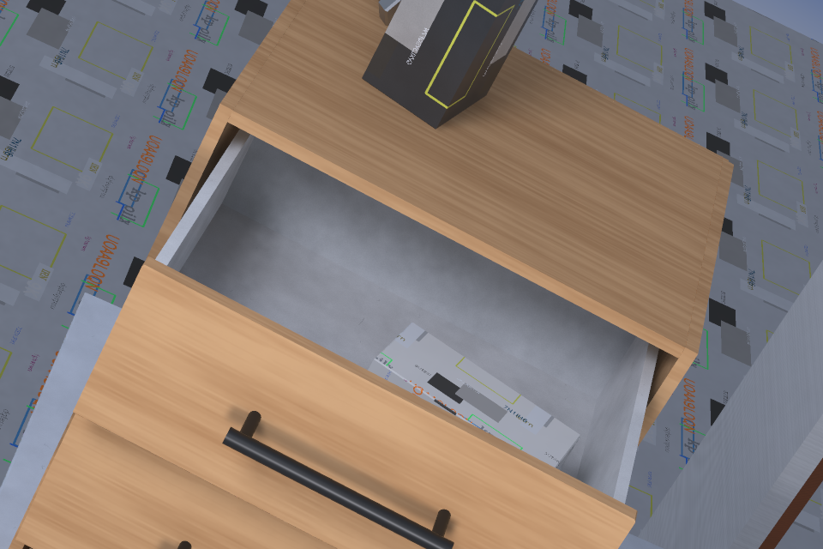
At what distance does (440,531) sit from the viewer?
4.474 feet

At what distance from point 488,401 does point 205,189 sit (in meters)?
0.226

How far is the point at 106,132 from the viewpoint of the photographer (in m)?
4.340

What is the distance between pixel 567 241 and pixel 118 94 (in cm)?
299.3

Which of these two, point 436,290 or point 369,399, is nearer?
point 369,399

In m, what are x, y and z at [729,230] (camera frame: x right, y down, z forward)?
(0.706, -0.098, 5.155)

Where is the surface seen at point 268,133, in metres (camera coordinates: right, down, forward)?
(-0.093, -0.092, 1.512)

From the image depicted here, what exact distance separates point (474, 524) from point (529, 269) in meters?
0.208

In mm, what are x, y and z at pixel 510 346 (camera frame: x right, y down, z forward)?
(71, 52, 1670)

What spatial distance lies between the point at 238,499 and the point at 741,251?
3756mm

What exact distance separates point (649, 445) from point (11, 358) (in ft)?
4.125

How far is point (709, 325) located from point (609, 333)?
315.7 centimetres

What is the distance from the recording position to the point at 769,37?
6.164 meters

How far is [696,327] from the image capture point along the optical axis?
1.551m

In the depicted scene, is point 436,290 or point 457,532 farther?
point 436,290

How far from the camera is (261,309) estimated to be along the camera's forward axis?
158.0 cm

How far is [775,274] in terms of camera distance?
200.19 inches

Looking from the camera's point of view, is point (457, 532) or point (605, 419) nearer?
point (457, 532)

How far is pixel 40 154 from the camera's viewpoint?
4.182 m

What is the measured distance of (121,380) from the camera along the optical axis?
138.7cm

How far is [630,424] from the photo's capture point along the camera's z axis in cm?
148.5
